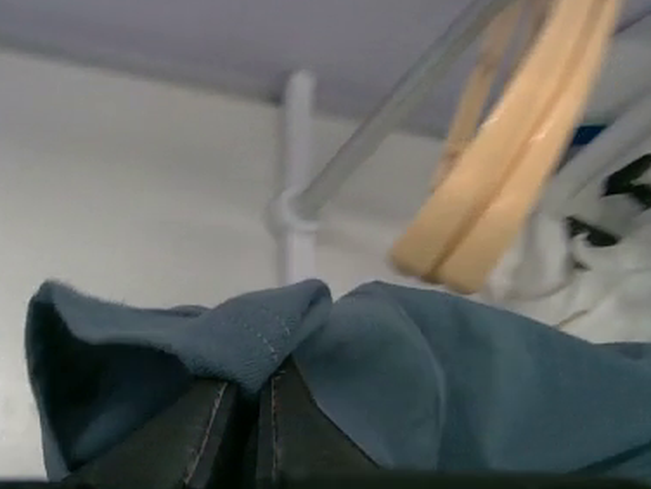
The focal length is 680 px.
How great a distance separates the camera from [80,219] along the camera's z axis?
0.642m

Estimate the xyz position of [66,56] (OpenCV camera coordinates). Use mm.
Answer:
(-279, -202, 721)

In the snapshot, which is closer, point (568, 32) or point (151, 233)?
point (568, 32)

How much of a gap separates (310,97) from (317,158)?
0.237ft

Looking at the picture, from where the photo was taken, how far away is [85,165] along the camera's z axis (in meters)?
0.671

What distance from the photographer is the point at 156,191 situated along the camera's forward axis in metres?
0.691

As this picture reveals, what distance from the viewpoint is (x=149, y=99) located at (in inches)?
29.11

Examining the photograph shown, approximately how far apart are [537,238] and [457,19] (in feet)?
1.173

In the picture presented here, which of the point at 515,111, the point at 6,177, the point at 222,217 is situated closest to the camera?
the point at 515,111

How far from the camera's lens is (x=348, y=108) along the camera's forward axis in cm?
85.6

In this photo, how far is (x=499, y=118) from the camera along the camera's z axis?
39.6 centimetres

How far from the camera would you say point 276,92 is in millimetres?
817

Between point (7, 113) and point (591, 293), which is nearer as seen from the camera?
point (7, 113)

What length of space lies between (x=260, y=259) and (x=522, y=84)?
0.372 meters

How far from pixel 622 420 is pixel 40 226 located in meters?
0.547

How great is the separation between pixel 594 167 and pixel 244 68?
0.420 m

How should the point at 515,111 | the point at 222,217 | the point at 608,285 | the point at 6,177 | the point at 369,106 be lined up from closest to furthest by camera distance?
the point at 515,111 < the point at 6,177 < the point at 222,217 < the point at 608,285 < the point at 369,106

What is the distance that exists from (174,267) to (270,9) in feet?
0.942

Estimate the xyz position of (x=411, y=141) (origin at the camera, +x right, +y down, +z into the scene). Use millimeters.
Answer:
(106, -129, 874)

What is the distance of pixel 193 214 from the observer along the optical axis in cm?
69.7

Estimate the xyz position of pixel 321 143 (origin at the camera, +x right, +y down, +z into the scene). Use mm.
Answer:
(-7, -119, 813)

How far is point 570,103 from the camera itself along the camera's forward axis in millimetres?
403

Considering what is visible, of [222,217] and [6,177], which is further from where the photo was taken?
[222,217]
